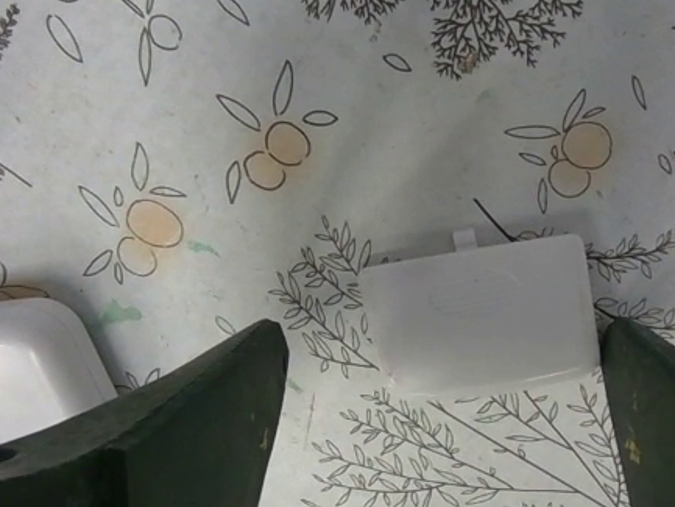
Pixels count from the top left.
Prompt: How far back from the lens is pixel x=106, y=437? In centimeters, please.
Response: 8.8 cm

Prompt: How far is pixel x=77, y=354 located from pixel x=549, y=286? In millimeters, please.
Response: 106 mm

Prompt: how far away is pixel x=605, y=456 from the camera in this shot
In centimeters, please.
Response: 15.8 cm

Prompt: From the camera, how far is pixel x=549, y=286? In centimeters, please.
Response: 13.7 cm

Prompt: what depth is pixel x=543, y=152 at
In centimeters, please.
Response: 13.1 cm

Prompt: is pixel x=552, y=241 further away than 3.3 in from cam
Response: Yes

